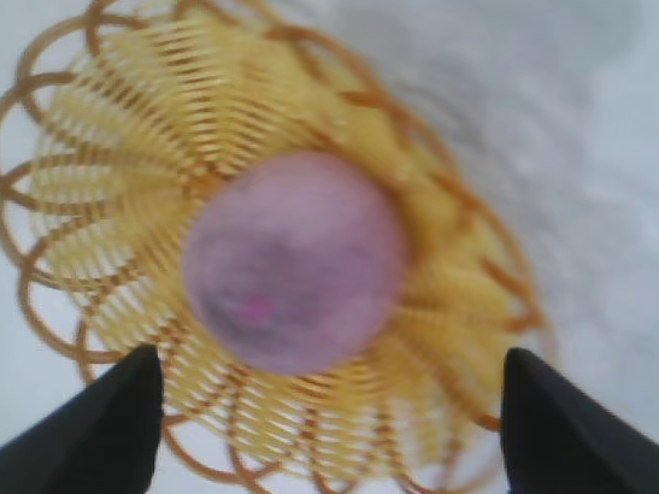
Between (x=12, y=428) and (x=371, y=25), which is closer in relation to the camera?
(x=371, y=25)

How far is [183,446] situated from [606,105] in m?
0.187

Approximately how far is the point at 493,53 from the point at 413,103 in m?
0.027

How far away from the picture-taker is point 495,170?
187 millimetres

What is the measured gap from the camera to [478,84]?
0.600ft

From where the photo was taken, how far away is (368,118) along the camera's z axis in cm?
18.9

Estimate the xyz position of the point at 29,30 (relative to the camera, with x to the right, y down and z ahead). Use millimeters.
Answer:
(-102, -74, 212)

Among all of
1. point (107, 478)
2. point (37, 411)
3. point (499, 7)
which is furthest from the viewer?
point (37, 411)

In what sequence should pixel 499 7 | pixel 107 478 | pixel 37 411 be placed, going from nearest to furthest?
pixel 107 478
pixel 499 7
pixel 37 411

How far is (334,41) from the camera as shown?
0.188m

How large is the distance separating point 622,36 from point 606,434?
0.416ft

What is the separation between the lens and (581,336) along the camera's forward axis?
0.194 m

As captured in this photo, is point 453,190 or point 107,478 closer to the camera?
point 107,478

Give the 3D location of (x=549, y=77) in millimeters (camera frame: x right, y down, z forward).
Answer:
(64, -49, 179)

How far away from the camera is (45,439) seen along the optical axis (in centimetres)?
8.7

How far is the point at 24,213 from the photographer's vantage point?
227 mm

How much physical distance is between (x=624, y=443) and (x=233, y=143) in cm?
13.8

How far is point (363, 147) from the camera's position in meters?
0.189

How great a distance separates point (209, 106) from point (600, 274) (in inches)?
5.10

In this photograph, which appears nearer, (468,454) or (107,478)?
(107,478)

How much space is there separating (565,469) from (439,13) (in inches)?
5.27

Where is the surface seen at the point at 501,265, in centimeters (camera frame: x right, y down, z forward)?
(5.4, 0.6, 19.2)

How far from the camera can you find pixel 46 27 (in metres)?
0.210
